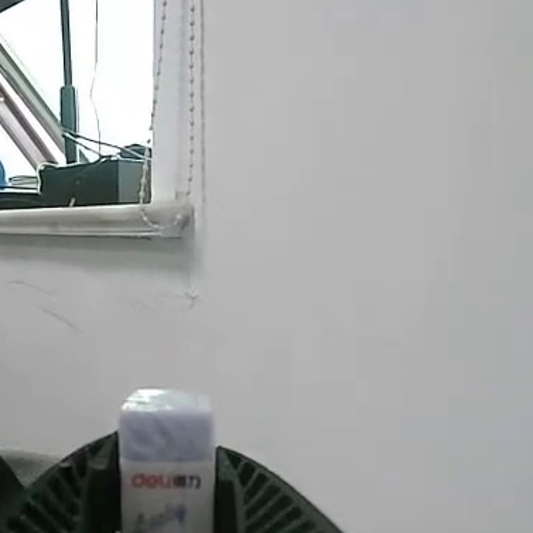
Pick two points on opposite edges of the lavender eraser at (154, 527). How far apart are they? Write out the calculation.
Real span ≈ 1.7 cm
Edges: (120, 527), (212, 527)
Span in pixels = 212 - 120 = 92 px
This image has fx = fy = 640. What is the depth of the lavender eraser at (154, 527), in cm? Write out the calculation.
Depth = focal length × real span / span in pixels = 640 × 1.7 / 92 = 11.8 cm
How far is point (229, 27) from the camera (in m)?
0.557
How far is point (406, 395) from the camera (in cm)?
46.0
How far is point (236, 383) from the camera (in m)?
0.577
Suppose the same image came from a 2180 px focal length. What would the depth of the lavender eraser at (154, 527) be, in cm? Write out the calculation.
Depth = focal length × real span / span in pixels = 2180 × 1.7 / 92 = 40.3 cm
